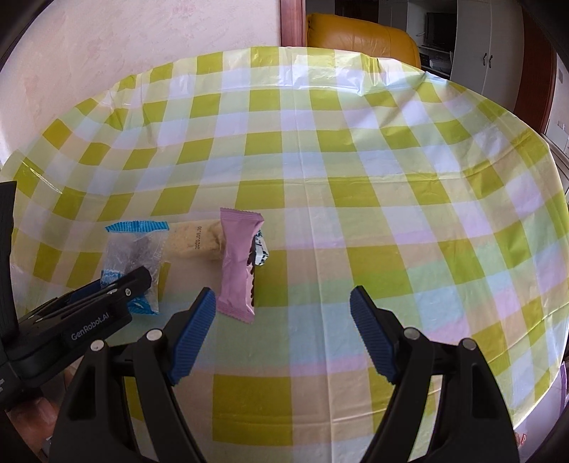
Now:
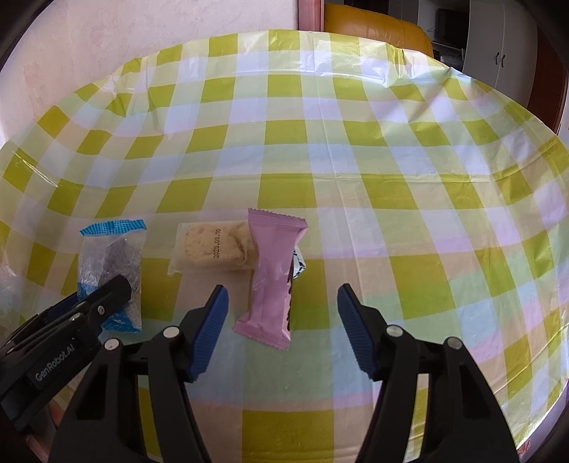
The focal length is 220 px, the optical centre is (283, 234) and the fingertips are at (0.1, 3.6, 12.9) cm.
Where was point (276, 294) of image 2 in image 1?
[239, 273]
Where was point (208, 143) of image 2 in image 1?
[196, 155]
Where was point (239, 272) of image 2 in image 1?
[216, 261]
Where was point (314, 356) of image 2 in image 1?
[274, 329]
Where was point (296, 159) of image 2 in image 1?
[271, 166]
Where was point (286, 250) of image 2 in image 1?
[247, 238]
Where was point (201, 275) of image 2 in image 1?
[186, 264]
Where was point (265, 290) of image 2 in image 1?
[231, 270]
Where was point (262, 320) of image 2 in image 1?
[230, 295]
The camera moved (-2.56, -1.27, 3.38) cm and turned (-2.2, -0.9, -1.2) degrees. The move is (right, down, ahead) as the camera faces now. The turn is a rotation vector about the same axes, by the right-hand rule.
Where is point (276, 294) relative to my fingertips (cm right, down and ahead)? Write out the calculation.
Same point in image 1: (239, 273)
Lens distortion: small
Corrected for the turn = (239, 273) rotated by (2.2, 0.9, 1.2) degrees = (242, 263)
Disparity in x = 242 - 276 = -34 px
Pixels from centre = 242 - 283 = -41 px
Depth = (focal length · move right - pixels from centre · move ahead) / disparity = (220 · (-2.56) - (-41) · 3.38) / (-34) = (-563.2 - (-138.58)) / (-34) = -424.62 / (-34) = 12.5 cm
Right of the camera = (x - centre x) · depth / focal length = (276 - 283) · 12.5 / 220 = -0.4 cm
Down from the camera = (y - centre y) · depth / focal length = (294 - 234) · 12.5 / 220 = 3.4 cm
From the fingertips = (right, down, depth) - fingertips = (-0.4, 3.4, 12.5) - (0.1, 3.6, 12.9) = (-0.5, -0.2, -0.4) cm
Between the fingers? yes
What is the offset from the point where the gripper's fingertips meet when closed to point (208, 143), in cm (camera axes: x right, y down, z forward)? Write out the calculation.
Same point in image 1: (196, 155)
Lens distortion: too large to triangulate
Depth by eye ≈ 27.8 cm
Right of the camera ≈ -10.6 cm
Down from the camera ≈ -12.9 cm
From the fingertips = (right, down, depth) - fingertips = (-10.6, -12.9, 27.8) - (0.1, 3.6, 12.9) = (-10.7, -16.5, 14.9) cm
Between the fingers? no
